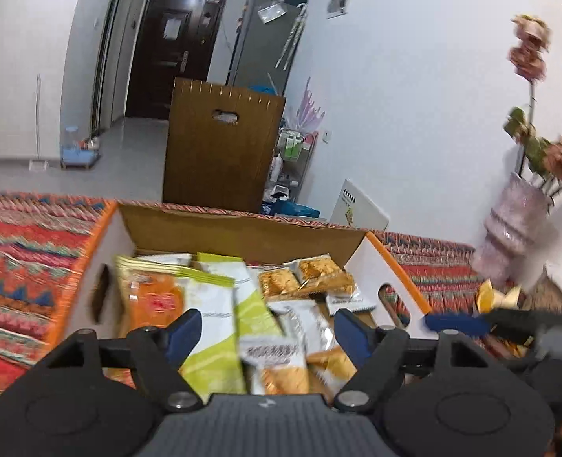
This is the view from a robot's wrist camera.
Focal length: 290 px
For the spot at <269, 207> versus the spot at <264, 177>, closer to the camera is the spot at <264, 177>.
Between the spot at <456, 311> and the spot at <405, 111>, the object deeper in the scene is the spot at <405, 111>.
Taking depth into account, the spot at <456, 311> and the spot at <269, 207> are 149.6cm apart.
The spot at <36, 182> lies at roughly 171.3cm from the camera.
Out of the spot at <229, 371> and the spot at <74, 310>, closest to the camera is the spot at <74, 310>.
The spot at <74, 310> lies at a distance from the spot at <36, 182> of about 241.1cm.
